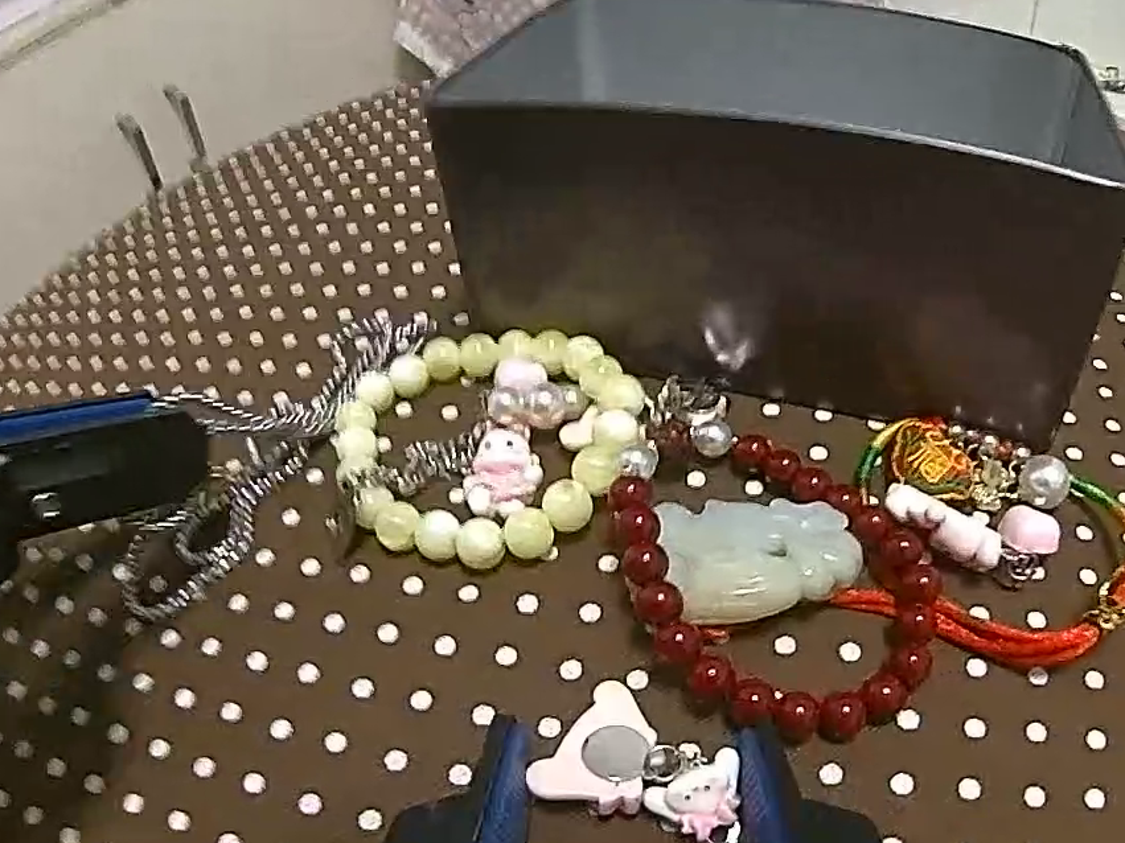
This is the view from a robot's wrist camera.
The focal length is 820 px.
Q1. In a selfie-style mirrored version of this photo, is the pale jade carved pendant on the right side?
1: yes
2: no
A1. 2

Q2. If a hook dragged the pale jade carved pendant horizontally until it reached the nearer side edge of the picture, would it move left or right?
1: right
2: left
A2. 1

